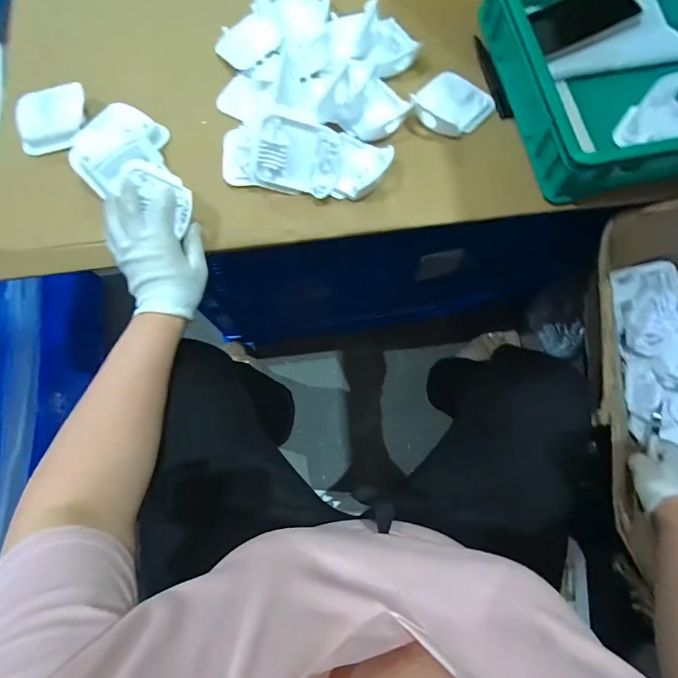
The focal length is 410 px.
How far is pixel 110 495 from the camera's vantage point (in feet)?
1.15

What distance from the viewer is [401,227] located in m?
0.51

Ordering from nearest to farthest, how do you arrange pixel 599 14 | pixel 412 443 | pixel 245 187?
pixel 245 187 → pixel 599 14 → pixel 412 443

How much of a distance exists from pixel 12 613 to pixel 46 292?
2.222ft

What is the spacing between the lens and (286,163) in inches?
18.77

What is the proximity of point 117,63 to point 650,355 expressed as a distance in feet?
3.02

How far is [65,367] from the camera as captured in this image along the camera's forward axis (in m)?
0.78

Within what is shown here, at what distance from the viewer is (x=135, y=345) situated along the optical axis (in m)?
0.41

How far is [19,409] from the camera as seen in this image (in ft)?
2.16

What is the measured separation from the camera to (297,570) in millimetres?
277

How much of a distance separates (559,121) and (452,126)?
123 mm

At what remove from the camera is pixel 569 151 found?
423 mm

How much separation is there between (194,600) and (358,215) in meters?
0.42

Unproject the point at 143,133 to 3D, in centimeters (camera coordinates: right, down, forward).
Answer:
(-23.5, -24.7, 49.2)

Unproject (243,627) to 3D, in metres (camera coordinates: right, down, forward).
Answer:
(-0.054, 0.163, 0.231)

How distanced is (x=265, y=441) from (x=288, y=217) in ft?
0.93

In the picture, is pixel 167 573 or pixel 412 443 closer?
pixel 167 573

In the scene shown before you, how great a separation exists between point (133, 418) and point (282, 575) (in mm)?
206

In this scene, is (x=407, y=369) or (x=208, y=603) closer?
(x=208, y=603)

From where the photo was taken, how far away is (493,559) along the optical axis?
325 mm

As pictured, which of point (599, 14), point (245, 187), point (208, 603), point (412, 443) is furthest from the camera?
point (412, 443)

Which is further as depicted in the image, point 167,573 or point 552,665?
point 167,573

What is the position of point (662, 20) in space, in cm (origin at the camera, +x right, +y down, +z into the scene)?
(41.2, -40.5, 52.1)
